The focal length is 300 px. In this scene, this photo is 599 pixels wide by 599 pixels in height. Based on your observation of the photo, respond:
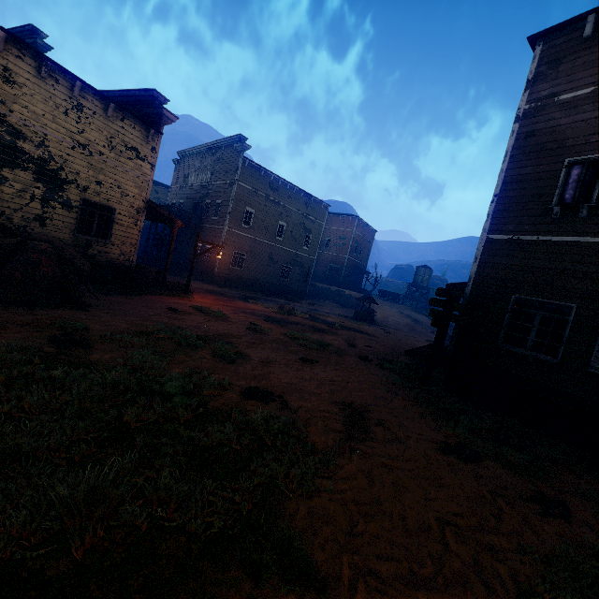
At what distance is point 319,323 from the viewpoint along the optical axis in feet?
58.9

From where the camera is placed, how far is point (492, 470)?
191 inches

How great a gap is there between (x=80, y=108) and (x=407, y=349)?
57.7 feet

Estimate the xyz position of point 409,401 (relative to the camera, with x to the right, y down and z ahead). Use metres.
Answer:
(2.68, 2.50, 7.30)

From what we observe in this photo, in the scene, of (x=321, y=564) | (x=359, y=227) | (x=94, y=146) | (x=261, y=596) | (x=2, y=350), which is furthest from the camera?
(x=359, y=227)

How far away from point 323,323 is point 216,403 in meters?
13.7

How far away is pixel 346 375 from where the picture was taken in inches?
330

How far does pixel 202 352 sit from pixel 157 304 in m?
5.53

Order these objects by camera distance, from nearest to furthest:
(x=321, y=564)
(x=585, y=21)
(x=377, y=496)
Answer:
(x=321, y=564) → (x=377, y=496) → (x=585, y=21)

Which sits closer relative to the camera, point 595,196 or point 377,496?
point 377,496

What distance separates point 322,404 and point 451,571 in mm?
3325

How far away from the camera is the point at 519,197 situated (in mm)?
8852

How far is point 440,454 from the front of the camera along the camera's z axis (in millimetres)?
4996

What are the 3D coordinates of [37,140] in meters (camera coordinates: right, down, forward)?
(-8.61, -5.22, 9.86)

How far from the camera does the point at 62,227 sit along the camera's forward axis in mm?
11109

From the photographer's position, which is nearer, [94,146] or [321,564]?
[321,564]

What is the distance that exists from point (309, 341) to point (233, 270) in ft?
56.2

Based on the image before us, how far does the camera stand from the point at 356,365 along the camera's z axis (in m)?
9.84

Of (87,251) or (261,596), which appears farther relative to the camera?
(87,251)

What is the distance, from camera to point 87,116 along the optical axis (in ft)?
35.8

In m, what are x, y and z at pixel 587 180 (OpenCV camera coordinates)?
(11.54, -4.78, 12.01)

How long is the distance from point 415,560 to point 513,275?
27.4 feet

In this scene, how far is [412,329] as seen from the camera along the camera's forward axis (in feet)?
103
